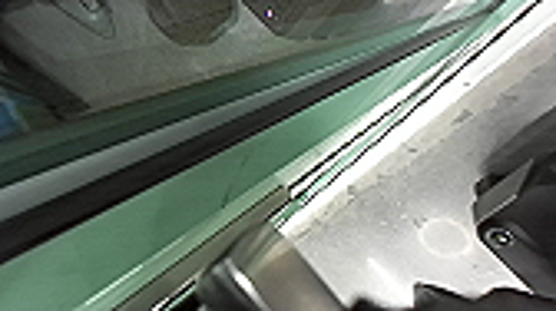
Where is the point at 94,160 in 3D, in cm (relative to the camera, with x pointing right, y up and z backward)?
(-6.6, -0.2, -10.9)

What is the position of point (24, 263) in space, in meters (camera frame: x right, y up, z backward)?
(-0.072, -0.031, -0.085)

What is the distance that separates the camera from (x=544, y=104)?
2.581 ft

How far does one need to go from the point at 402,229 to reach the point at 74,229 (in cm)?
133.8

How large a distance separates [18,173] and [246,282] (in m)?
0.080

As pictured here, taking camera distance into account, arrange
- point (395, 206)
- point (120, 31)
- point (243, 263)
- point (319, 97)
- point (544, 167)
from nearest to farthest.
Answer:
point (243, 263) < point (120, 31) < point (319, 97) < point (544, 167) < point (395, 206)

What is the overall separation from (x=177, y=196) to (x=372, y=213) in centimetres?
131.5

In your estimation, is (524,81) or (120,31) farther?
(524,81)

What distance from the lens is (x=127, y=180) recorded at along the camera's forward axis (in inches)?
4.64

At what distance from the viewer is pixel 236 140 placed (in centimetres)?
14.4

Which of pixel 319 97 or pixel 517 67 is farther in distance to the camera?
pixel 517 67

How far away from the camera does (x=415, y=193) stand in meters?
1.152

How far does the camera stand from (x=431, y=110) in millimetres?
987

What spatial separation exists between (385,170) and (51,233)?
3.991ft

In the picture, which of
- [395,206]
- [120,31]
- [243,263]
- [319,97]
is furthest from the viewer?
[395,206]

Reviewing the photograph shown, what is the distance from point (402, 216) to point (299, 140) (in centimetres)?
121.3

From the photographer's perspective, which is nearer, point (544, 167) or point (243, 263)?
point (243, 263)

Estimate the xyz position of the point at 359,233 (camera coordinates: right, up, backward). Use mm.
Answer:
(389, -372, -1424)

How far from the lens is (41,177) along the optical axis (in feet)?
0.316

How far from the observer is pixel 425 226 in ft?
3.878

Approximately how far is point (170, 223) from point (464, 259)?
1.318 m

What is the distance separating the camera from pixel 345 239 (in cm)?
149.9

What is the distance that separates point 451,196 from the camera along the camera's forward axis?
106.0 centimetres
